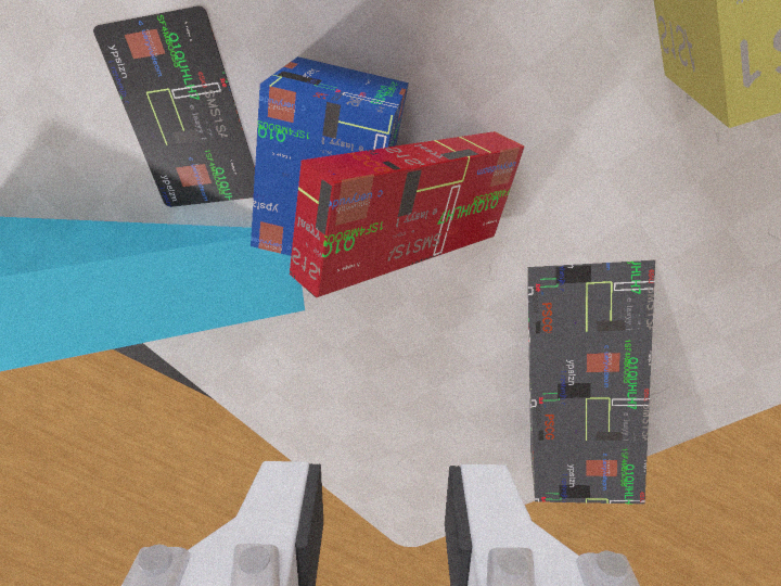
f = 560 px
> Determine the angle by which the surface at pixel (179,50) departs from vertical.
about 90°
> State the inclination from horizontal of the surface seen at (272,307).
about 26°
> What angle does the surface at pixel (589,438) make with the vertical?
about 76°
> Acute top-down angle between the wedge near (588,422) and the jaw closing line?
about 81°
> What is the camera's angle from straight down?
about 34°
